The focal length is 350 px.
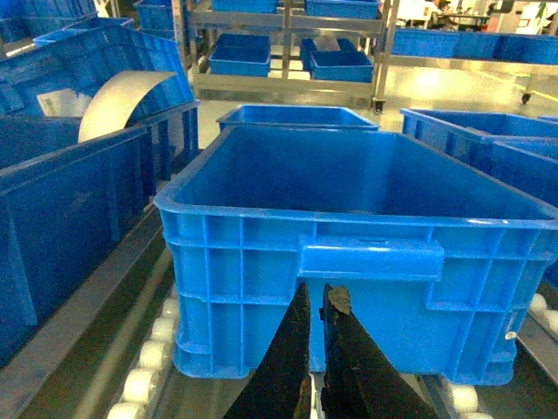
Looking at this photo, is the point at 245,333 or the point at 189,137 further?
the point at 189,137

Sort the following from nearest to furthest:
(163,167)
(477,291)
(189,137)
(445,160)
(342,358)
(342,358) < (477,291) < (445,160) < (163,167) < (189,137)

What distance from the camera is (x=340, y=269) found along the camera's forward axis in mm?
246

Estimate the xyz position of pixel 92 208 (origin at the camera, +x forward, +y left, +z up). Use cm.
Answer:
(45.2, 24.8, 1.3)

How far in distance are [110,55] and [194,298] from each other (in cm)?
53.4

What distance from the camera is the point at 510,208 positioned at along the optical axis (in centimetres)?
32.2

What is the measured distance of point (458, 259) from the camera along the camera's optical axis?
264mm

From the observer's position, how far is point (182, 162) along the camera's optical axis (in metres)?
0.897

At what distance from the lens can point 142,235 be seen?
521 millimetres

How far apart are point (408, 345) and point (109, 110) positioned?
532 mm

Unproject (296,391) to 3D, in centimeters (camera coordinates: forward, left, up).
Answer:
(6.2, -0.2, -3.1)

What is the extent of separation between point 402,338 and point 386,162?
403mm

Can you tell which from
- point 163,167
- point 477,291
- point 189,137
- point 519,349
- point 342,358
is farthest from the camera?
point 189,137

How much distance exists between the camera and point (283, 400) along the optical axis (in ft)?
0.198

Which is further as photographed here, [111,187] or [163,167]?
[163,167]

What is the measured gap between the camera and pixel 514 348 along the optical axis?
0.308 m

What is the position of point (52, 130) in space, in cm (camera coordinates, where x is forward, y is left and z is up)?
(58.4, 38.8, 14.7)

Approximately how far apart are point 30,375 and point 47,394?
2.0 cm

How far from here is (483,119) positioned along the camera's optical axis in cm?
104.1

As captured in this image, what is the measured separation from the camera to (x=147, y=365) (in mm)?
331

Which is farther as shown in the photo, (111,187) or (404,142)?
(404,142)

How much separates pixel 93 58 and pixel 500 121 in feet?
3.503

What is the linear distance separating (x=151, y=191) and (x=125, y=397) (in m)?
0.448
